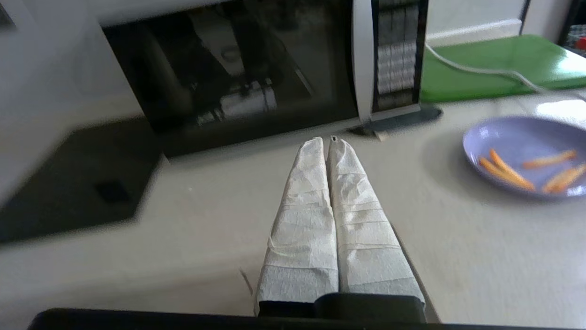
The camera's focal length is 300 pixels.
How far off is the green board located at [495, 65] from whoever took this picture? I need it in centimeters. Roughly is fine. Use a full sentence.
Relative to the camera, the green board located at [495, 65] sits at a depth of 67 cm.
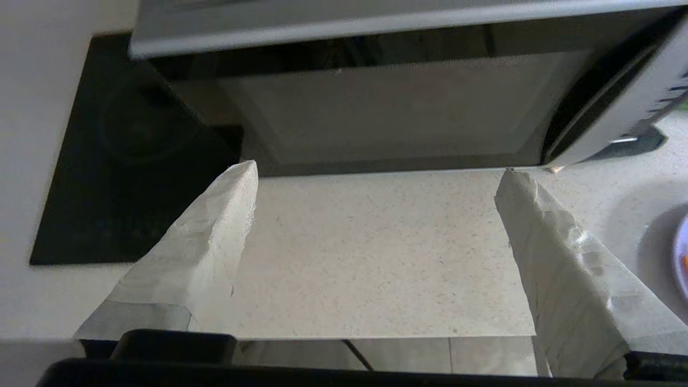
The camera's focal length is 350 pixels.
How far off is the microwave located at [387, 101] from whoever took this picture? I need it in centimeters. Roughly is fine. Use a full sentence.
Relative to the camera, the microwave located at [387, 101] sits at a depth of 31 cm.
